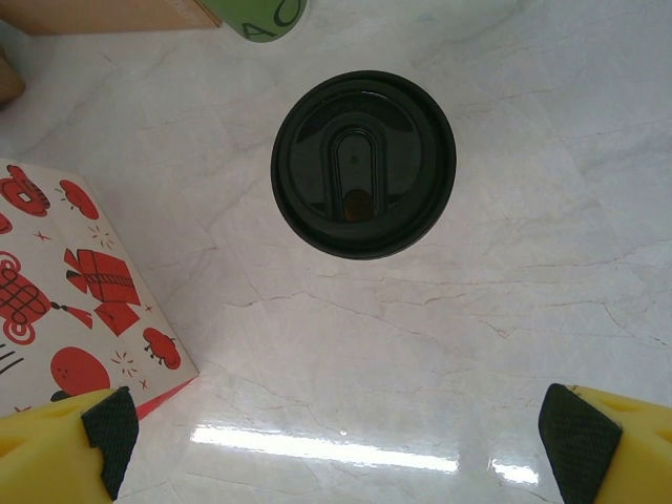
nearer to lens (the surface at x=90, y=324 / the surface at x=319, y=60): The surface at x=90, y=324.
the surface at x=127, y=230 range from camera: 35.6 cm.
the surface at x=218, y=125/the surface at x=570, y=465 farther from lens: The surface at x=218, y=125.
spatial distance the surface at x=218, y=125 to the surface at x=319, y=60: 9.6 cm.
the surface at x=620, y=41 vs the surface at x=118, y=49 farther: The surface at x=118, y=49.
